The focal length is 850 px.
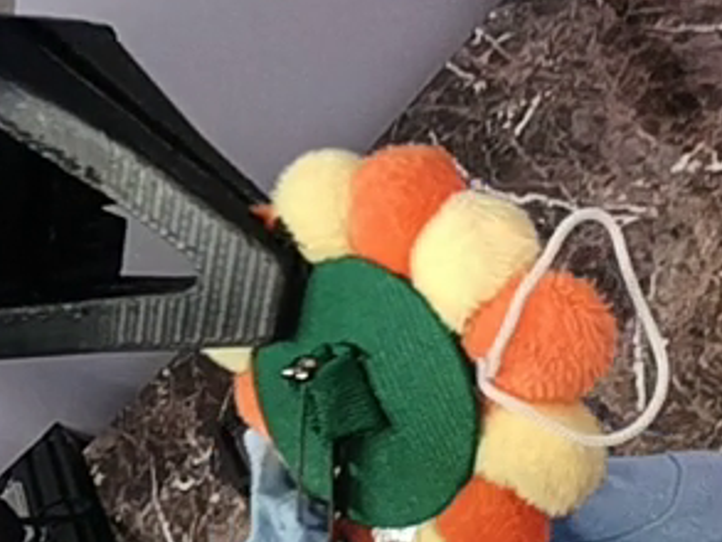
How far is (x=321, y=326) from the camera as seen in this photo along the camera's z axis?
126 millimetres

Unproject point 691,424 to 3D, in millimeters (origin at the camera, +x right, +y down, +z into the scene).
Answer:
(175, 81, 419)

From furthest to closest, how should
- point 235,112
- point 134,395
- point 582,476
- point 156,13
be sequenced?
point 134,395 > point 235,112 > point 156,13 > point 582,476

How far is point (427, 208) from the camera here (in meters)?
0.112

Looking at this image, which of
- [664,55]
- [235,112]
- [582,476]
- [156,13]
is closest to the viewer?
[582,476]

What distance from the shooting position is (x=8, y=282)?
0.503 feet

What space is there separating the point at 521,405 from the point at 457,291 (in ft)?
0.055

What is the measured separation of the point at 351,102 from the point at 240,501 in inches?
14.25

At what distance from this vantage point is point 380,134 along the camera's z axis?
0.736 m

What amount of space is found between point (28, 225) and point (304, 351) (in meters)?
0.065

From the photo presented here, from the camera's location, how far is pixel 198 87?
0.669 meters

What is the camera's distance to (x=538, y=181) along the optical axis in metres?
0.588

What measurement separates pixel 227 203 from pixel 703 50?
0.527m

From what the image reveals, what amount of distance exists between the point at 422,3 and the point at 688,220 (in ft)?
1.171

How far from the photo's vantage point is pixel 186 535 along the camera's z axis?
0.579 meters

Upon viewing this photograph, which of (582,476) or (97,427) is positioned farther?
(97,427)

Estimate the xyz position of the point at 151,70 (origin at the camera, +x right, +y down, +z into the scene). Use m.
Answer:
(-0.165, -0.160, 0.645)

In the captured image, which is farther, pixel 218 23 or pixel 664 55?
pixel 218 23

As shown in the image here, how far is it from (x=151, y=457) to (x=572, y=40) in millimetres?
475

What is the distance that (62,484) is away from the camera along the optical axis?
690 mm

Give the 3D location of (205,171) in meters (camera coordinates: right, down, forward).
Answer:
(-0.026, -0.017, 0.138)

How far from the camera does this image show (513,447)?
109 millimetres
